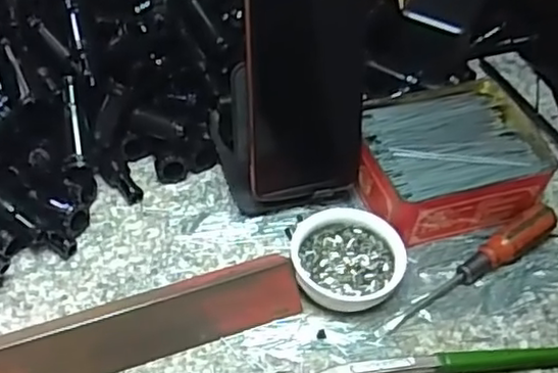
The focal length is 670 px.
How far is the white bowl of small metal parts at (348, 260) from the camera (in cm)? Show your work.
Edges: (290, 260), (407, 260)
Actual span ~ 7.8 cm
Apparent span = 407 - 290 = 117 px
Depth = focal length * actual span / apparent span = 670 * 7.8 / 117 = 44.7 cm
